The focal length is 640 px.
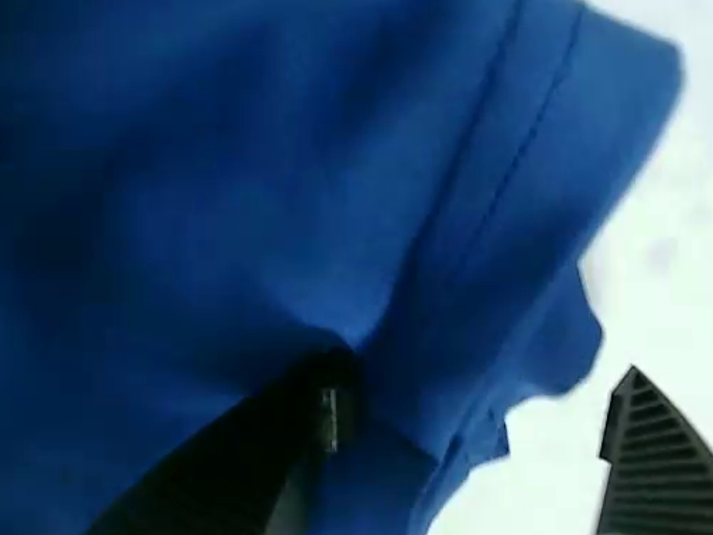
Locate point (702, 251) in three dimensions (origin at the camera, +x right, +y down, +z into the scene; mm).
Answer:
(64, -3, 118)

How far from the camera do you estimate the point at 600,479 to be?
0.510 ft

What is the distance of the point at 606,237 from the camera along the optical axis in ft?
0.39

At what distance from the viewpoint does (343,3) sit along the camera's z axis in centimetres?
9.2

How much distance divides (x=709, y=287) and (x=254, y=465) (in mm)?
91

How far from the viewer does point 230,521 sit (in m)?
0.09

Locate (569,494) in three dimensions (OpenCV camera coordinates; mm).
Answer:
(54, 57, 161)

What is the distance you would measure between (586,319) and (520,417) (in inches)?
1.40

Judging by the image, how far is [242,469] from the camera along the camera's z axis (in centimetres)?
9.6

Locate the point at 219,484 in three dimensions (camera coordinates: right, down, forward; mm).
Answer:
(-20, 31, 92)

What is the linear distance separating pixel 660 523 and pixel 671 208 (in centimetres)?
5.6

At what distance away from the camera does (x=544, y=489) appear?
16.0 centimetres

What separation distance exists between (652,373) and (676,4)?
7.5 cm

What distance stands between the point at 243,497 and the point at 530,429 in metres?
0.08

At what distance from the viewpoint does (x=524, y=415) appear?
0.479ft

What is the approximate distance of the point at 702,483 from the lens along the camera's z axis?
0.294 feet

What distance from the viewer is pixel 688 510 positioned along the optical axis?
0.09m
